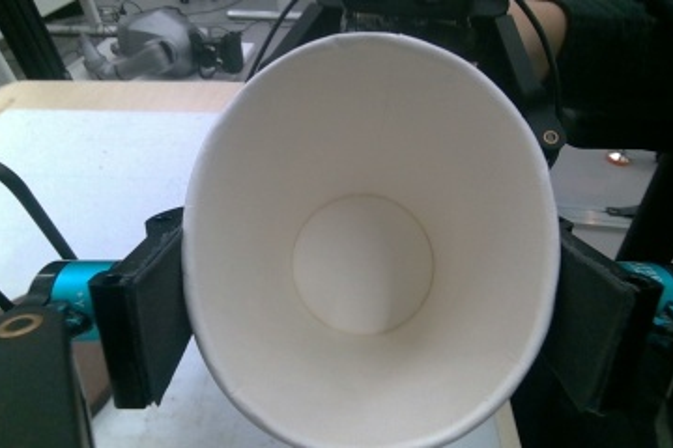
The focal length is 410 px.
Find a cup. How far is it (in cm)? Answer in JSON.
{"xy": [365, 260], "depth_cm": 11.7}
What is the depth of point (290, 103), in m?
0.091
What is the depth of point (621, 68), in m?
0.278
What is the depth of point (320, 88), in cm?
9.0
